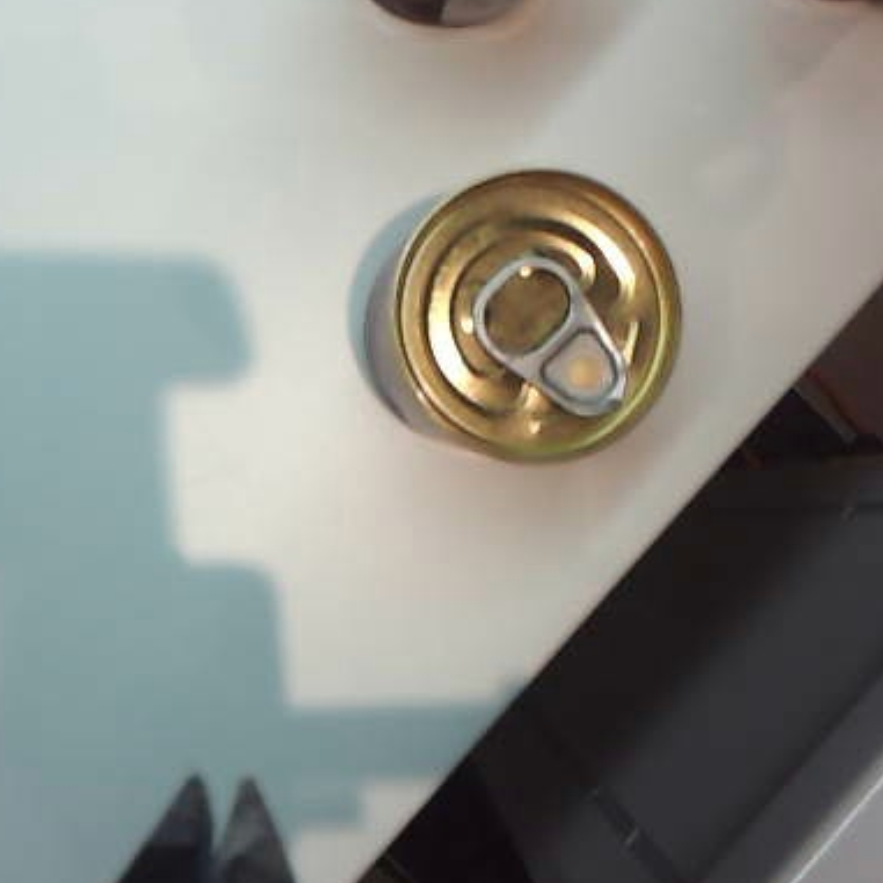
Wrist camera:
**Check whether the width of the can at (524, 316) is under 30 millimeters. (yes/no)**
no

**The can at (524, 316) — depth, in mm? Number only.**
194

